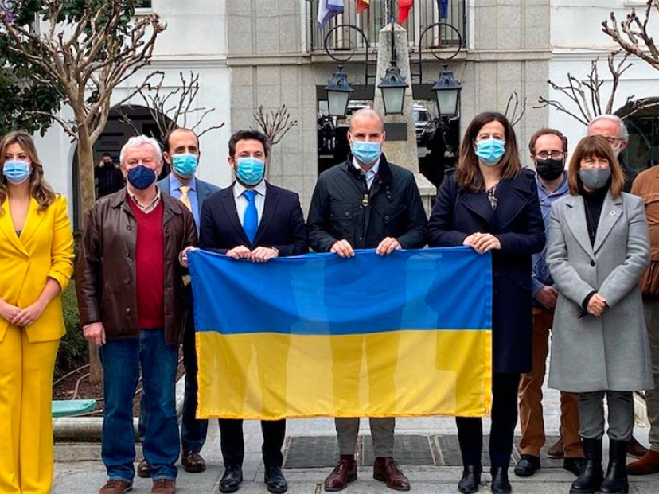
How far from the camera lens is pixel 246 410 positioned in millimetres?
5769

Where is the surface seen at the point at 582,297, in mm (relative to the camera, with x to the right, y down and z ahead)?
(1441, 290, 5345)

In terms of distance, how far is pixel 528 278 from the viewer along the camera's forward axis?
561cm

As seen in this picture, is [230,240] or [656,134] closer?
[230,240]

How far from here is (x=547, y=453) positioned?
648cm

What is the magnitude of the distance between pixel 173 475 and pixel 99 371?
117 inches

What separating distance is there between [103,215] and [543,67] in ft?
51.2

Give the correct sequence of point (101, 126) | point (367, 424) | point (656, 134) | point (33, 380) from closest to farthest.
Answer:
point (33, 380) → point (367, 424) → point (101, 126) → point (656, 134)

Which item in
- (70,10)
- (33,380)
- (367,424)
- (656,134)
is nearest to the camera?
(33,380)

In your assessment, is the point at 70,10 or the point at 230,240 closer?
the point at 230,240

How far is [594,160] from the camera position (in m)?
5.54

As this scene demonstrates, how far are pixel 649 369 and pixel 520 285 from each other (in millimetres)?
892

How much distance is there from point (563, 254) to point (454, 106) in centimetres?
837

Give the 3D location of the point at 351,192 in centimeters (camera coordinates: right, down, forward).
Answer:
(13, -33, 574)

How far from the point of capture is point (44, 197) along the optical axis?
219 inches

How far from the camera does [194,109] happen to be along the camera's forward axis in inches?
777

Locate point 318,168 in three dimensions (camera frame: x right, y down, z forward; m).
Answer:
(-0.24, -1.73, 20.50)

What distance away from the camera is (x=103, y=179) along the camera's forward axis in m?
19.8

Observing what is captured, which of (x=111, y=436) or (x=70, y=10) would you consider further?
(x=70, y=10)

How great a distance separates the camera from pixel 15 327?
544 cm

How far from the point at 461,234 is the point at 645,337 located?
4.03ft

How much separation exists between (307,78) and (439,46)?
9.45 feet

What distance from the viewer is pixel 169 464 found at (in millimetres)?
5730
